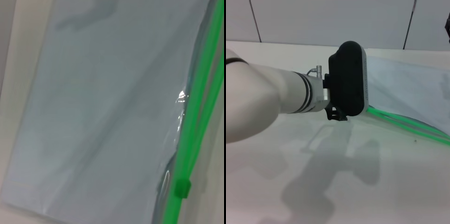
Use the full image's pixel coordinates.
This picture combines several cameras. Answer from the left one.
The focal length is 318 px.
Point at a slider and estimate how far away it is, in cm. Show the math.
Location: (182, 189)
Endpoints: (181, 198), (184, 178)
Size in the image = √((184 − 181)² + (198 − 178)²) = 20 px
True size ≈ 1.6 cm
Distance from the camera = focal length × true size / size in the image = 318 × 1.6 / 20 = 25.4 cm
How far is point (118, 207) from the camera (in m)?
0.285
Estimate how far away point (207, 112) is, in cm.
26.1
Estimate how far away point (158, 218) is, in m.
0.259
